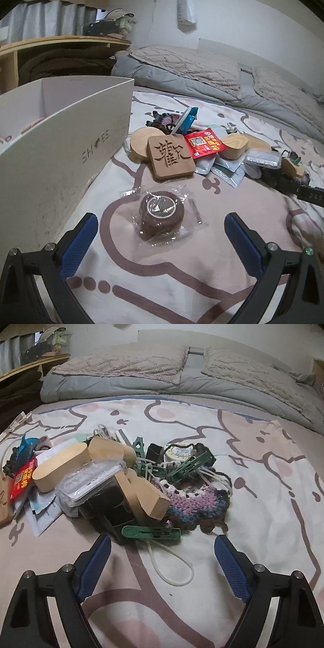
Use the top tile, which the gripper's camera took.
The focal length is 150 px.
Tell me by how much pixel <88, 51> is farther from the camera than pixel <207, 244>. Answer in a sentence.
The extra depth of pixel <88, 51> over pixel <207, 244> is 40.3 cm.
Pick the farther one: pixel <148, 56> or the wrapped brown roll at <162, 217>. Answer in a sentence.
Seen from the camera, of pixel <148, 56> and the wrapped brown roll at <162, 217> the further one is pixel <148, 56>.
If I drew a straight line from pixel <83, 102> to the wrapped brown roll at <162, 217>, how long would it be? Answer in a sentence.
A string stretched from pixel <83, 102> to the wrapped brown roll at <162, 217> would measure 13.2 cm.
